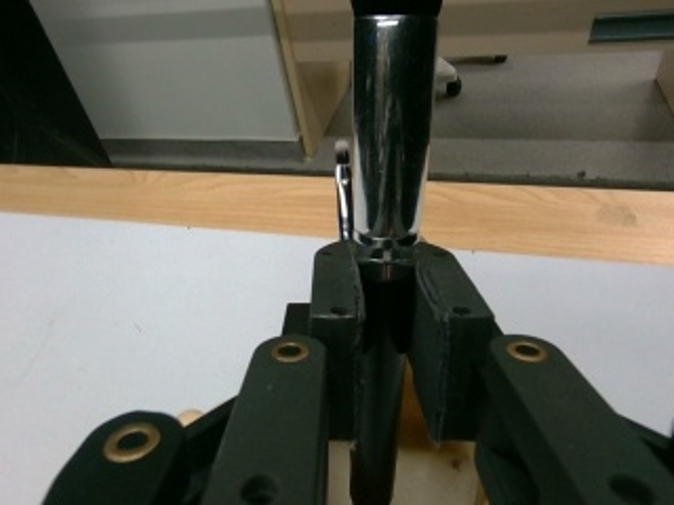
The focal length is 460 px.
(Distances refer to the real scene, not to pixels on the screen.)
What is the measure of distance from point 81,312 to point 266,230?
13.7 cm

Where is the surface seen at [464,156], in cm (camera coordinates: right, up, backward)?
(40.6, 30.4, -145.0)

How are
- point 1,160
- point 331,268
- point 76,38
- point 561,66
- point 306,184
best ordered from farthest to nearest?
point 561,66, point 76,38, point 1,160, point 306,184, point 331,268

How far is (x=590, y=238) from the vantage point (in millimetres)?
300

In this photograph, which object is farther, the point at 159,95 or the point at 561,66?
the point at 561,66

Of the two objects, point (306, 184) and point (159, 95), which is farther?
point (159, 95)

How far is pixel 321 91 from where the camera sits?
1594 millimetres

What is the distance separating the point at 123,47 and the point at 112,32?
0.046 metres

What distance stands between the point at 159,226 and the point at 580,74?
187.9 cm

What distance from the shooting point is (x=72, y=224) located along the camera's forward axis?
1.190 feet

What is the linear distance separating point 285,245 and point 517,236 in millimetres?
157

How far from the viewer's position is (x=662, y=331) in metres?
0.221

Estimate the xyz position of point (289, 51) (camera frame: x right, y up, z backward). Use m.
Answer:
(-0.136, 0.580, -1.317)

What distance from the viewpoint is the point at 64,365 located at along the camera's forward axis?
26.0 centimetres

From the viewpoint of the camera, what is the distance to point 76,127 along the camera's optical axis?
1.409 meters

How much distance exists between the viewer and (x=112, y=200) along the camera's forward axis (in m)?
0.416

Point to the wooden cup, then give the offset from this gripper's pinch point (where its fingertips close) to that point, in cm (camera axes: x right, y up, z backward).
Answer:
(443, 470), offset (3.3, -8.1, -7.0)

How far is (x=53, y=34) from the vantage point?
1395 millimetres
